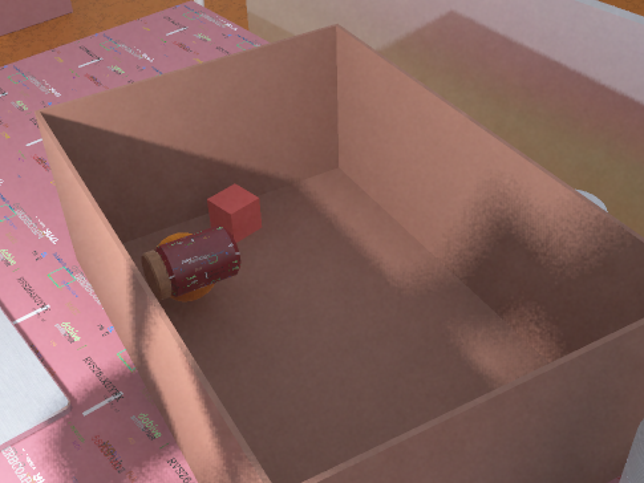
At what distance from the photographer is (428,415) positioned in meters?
0.872

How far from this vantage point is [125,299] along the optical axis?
0.827 m

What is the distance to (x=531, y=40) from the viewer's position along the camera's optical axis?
1270 mm

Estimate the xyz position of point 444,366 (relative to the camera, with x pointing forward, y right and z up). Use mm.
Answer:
(925, 133, -137)

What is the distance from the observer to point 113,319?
0.966 metres

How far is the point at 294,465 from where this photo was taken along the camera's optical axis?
0.827m

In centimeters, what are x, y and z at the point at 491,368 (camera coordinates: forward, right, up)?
(92.1, 18.4, -13.8)

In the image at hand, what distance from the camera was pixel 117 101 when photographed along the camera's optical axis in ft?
3.273

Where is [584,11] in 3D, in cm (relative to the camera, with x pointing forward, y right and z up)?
(117.7, 35.6, 31.2)

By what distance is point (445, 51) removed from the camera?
1.420 m

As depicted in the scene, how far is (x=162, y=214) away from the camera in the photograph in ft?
3.672

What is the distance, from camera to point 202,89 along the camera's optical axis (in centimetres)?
104.8
